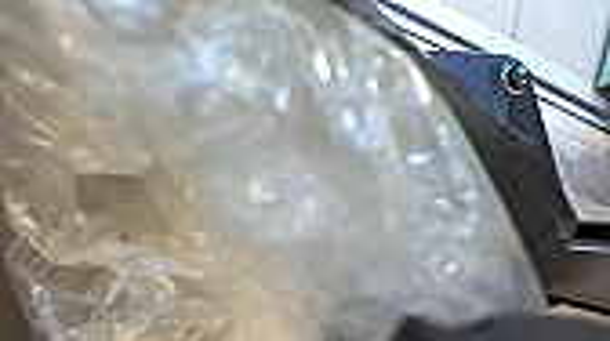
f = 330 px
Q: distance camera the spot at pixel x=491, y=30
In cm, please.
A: 99 centimetres
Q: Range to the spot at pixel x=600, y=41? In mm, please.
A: 1094 millimetres
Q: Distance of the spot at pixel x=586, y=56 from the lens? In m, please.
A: 1.07 metres
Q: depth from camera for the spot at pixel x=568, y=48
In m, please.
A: 1.06 metres
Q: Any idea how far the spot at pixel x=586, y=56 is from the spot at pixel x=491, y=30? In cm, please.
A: 37 centimetres
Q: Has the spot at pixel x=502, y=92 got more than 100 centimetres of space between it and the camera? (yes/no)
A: no
